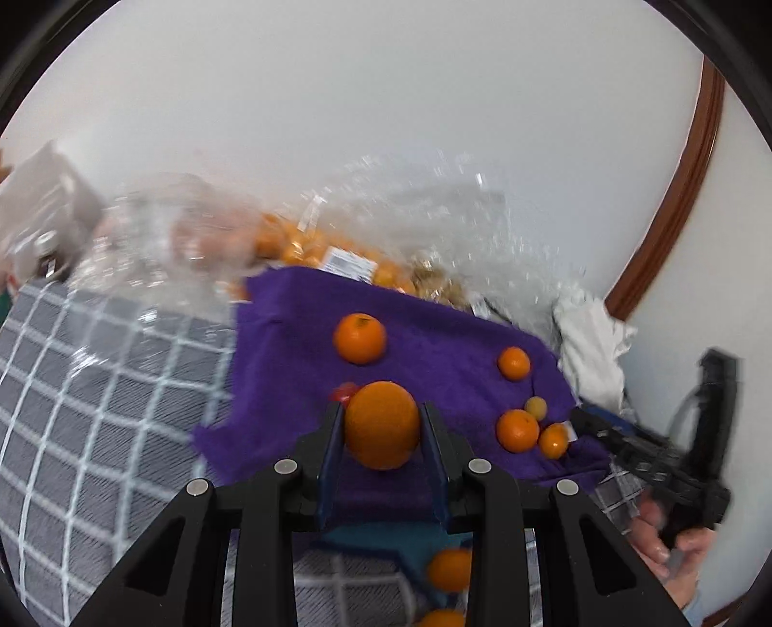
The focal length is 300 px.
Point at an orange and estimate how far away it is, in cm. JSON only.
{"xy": [381, 427], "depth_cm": 10.4}
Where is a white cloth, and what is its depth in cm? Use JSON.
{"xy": [596, 340], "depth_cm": 35.9}
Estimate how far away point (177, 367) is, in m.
0.178
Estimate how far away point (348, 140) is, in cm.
32.2
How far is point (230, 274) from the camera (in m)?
0.240
